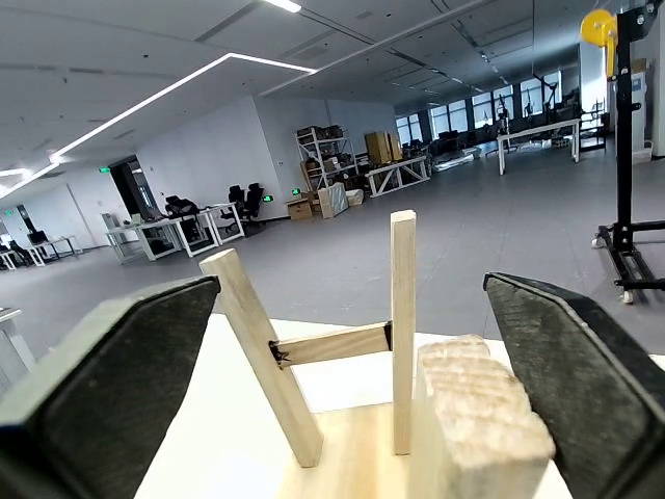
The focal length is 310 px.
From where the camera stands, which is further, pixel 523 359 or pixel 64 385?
pixel 523 359

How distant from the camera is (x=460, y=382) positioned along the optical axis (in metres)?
0.074

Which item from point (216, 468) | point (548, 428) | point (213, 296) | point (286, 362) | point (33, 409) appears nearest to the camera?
point (33, 409)

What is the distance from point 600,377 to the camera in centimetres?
5.5

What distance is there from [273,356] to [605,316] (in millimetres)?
202

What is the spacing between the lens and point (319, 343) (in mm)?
226

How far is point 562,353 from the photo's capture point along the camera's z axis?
2.56 inches

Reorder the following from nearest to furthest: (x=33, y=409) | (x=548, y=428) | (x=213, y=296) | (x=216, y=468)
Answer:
(x=33, y=409) < (x=548, y=428) < (x=213, y=296) < (x=216, y=468)

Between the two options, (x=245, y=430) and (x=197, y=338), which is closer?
(x=197, y=338)

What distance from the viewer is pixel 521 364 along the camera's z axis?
0.081 m

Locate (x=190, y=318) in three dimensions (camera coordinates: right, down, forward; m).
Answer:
(-0.040, 0.014, 0.083)

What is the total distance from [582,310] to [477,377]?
0.026 metres

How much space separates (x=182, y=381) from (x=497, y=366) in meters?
0.078

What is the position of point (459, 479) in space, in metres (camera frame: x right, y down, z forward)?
(0.024, 0.044, 0.065)

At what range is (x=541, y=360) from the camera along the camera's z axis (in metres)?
0.072

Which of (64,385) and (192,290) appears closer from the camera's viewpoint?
(64,385)

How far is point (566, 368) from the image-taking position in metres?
0.064

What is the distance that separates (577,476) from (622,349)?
1.06 inches

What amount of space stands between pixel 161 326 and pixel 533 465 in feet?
0.273

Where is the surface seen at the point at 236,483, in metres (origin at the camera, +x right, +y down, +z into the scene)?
(-0.105, 0.218, 0.315)

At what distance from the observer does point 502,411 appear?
0.070 m

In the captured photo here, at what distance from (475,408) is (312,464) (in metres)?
0.278

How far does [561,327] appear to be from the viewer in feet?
0.214
